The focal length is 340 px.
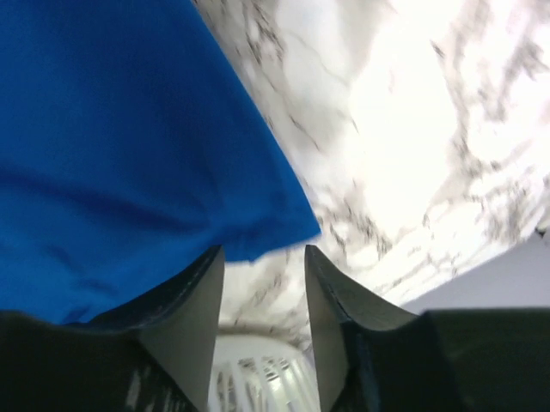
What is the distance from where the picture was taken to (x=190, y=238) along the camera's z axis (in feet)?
0.545

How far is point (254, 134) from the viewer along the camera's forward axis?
13.7 centimetres

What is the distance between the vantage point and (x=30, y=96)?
99 millimetres

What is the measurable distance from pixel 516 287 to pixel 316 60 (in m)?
0.458

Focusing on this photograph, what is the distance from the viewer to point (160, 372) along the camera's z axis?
2.56 inches

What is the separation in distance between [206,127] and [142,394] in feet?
0.303

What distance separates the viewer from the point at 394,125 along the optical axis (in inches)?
6.62

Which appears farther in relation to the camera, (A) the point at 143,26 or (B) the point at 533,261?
(B) the point at 533,261

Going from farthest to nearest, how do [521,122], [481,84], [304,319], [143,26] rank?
[304,319] → [521,122] → [481,84] → [143,26]

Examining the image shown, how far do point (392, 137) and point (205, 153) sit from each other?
0.319 feet

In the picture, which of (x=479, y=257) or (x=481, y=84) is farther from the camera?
(x=479, y=257)

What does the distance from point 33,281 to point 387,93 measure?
0.595 ft

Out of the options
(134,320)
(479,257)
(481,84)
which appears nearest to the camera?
(134,320)

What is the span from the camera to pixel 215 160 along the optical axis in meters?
0.140

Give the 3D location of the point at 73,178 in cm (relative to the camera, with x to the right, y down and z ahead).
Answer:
(-7.6, -1.1, 12.5)

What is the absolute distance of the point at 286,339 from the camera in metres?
0.344

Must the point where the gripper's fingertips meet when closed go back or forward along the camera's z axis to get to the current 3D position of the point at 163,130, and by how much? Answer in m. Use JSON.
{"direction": "back", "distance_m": 0.026}

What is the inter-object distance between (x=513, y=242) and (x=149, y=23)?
1.467 ft

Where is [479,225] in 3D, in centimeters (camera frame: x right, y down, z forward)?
(19.0, 1.6, 31.3)

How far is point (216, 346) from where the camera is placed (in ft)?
0.830

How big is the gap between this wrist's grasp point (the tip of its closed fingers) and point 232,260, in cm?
5.2

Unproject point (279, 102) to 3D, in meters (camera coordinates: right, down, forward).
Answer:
(0.001, -0.042, 0.133)

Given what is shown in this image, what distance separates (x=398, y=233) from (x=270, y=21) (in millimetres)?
196

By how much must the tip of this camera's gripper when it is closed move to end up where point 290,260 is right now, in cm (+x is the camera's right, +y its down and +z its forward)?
(1.5, 1.6, 8.1)

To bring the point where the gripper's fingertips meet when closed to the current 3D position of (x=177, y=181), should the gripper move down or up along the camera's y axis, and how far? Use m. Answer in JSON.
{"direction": "up", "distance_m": 0.031}

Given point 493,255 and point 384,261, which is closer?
point 384,261

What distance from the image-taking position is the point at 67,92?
0.102m
